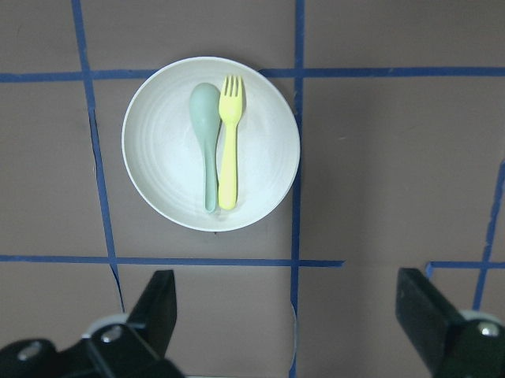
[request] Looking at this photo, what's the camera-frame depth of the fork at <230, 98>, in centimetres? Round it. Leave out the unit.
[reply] 40
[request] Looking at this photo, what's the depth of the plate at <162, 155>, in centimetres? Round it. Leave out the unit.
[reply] 44
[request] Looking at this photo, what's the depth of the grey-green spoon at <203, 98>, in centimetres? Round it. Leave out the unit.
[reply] 40
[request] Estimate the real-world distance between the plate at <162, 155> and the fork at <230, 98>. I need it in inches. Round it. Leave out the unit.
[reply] 4
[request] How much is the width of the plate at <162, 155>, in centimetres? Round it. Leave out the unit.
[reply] 20
